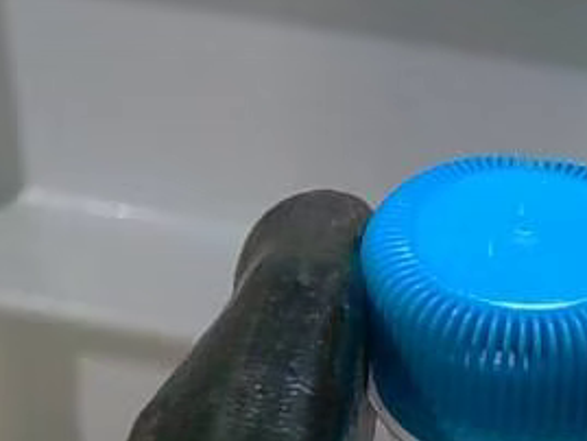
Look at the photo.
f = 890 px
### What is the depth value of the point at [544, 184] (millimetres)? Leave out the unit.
86

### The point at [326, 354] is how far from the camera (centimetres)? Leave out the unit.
6.8

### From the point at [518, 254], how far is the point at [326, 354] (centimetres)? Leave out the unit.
2.1

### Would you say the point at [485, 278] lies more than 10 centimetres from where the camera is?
No

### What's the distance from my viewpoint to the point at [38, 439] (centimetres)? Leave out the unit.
57.2

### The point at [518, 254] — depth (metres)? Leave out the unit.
0.077

